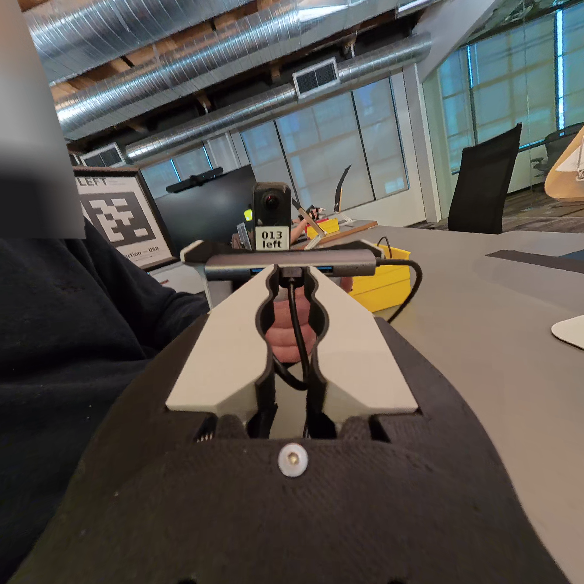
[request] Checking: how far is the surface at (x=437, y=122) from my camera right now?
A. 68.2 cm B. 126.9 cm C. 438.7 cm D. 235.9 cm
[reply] C.
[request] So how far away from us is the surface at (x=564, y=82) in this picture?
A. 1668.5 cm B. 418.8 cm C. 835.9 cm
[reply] B.
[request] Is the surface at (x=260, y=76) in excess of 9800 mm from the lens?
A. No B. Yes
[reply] A.
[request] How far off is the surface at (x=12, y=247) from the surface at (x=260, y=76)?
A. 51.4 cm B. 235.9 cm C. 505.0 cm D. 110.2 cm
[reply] C.
